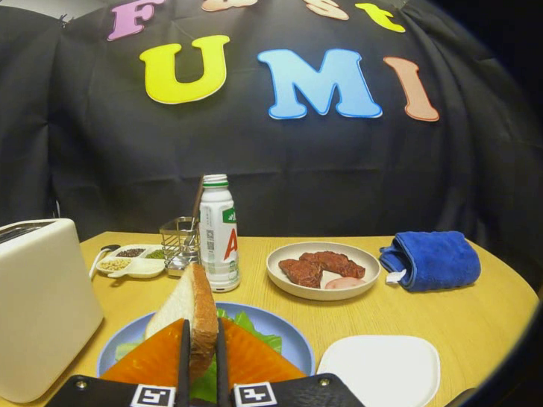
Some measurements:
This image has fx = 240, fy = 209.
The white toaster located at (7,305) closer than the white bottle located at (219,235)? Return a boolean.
true
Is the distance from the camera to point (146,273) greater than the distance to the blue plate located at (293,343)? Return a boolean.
true
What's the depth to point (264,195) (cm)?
around 68.6cm
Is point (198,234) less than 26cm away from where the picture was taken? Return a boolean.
false
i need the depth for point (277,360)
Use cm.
around 8.6cm
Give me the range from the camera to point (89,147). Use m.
around 0.625m
